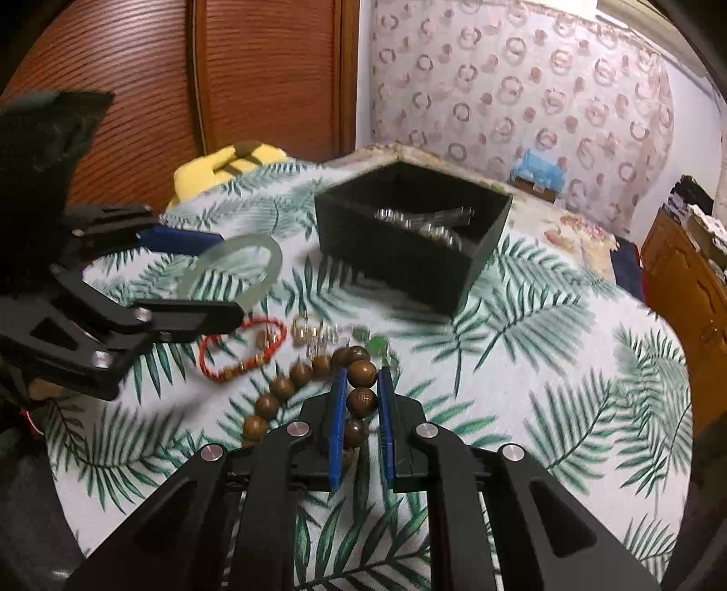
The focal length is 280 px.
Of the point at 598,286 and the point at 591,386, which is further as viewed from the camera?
the point at 598,286

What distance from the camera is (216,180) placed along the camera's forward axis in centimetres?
56.3

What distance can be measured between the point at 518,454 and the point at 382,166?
0.260 meters

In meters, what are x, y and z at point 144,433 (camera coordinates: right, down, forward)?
(-0.136, 0.079, 0.121)

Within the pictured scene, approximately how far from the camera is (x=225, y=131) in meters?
0.736

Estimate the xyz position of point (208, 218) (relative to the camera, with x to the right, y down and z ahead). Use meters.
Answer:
(-0.188, -0.108, 0.294)

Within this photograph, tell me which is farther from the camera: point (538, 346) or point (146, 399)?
point (538, 346)

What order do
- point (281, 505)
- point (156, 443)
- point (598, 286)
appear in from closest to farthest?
1. point (281, 505)
2. point (156, 443)
3. point (598, 286)

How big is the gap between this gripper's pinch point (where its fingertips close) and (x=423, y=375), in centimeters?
4.7

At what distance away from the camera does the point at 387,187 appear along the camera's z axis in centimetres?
26.9

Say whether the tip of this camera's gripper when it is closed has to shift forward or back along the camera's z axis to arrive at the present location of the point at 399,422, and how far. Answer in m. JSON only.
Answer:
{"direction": "back", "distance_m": 0.046}

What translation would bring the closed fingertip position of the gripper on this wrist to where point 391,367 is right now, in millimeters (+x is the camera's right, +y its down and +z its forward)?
(16, 0, 34)

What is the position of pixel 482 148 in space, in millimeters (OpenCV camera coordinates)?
(869, -1137, 1648)

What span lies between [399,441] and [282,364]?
0.348ft

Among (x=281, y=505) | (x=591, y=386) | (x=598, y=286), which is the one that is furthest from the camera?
(x=598, y=286)

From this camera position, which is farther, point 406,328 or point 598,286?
point 598,286

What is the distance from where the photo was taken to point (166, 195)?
701 millimetres

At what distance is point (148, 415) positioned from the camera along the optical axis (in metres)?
0.130

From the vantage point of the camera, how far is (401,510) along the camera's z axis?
0.107m

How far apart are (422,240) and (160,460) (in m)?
0.208

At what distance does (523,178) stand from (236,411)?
1957mm

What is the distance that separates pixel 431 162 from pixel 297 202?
1.169m

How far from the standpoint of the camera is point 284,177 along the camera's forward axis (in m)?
0.377

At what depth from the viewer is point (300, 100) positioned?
92.0 centimetres

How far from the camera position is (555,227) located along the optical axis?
2.953 ft

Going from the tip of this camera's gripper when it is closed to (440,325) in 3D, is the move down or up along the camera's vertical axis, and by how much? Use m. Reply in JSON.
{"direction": "up", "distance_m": 0.024}

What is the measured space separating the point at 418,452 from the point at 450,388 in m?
0.088
